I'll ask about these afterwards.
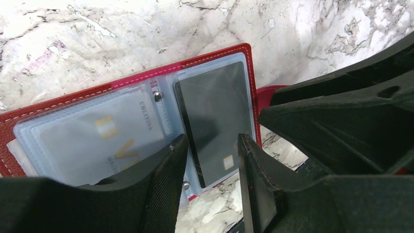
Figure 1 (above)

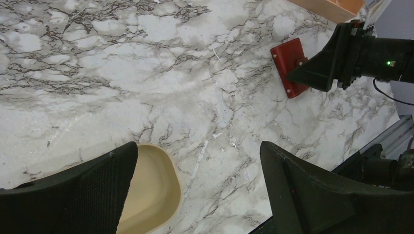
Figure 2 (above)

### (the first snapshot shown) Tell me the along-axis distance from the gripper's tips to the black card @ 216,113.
20 mm

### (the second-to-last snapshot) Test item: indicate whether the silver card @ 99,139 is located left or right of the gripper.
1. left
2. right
1

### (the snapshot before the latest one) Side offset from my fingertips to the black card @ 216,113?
3 mm to the right

